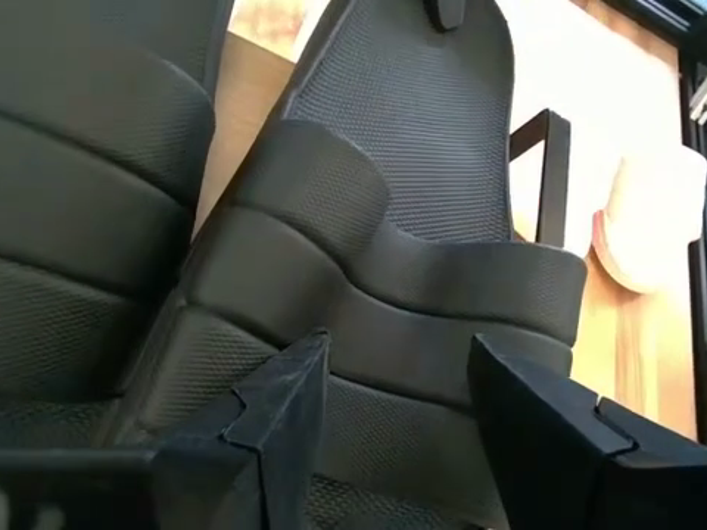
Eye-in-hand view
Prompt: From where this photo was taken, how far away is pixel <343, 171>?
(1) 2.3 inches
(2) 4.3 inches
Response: 2

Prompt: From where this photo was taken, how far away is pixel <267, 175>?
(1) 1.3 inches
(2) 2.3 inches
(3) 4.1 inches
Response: 3

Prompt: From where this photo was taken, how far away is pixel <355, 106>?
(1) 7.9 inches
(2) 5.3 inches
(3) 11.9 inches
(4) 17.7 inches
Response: 2

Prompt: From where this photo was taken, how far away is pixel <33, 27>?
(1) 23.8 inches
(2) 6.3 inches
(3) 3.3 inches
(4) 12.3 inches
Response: 3

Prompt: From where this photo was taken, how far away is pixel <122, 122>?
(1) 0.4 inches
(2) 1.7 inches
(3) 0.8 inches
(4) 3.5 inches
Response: 4

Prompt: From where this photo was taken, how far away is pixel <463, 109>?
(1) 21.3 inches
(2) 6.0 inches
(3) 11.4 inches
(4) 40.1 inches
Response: 2

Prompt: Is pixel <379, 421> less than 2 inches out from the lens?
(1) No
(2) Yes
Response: 1

